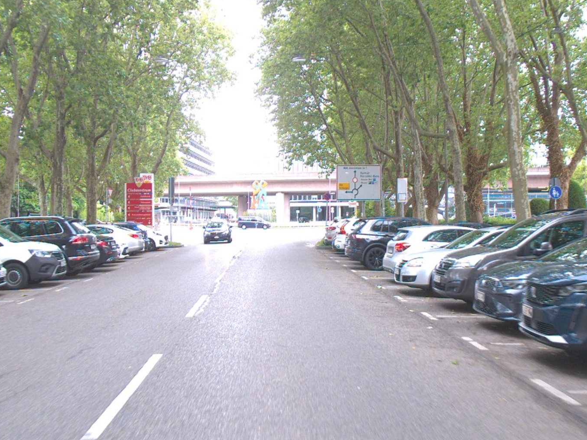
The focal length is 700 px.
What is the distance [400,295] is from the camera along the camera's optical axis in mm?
14532

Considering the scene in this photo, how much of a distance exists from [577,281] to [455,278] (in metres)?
5.17

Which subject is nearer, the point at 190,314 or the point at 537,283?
the point at 537,283

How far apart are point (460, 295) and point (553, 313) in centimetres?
478

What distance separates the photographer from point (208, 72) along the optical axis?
53736mm

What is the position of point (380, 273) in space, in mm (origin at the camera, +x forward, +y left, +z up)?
(20272, -2516, -1488)

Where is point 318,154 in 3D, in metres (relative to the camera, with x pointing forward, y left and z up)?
(58.46, -2.10, 5.23)

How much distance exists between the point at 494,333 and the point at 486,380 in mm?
3009

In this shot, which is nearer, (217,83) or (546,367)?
(546,367)

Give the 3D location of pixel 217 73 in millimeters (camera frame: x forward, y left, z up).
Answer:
(54736, 5958, 11010)

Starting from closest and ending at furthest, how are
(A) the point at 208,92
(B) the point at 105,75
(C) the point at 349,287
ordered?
1. (C) the point at 349,287
2. (B) the point at 105,75
3. (A) the point at 208,92

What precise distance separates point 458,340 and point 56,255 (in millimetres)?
11453

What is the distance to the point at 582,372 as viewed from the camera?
24.0ft

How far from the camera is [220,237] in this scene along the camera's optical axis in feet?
151

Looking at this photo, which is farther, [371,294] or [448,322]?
[371,294]

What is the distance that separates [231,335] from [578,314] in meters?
4.49

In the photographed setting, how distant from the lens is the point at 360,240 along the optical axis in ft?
72.3

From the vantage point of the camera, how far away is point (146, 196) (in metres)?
44.3

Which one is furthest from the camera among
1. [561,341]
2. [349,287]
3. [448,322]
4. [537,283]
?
[349,287]

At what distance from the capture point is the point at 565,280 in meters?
7.34

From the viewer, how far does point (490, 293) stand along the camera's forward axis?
997 cm

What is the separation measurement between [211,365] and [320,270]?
1397cm

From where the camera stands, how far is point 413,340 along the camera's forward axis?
9089mm
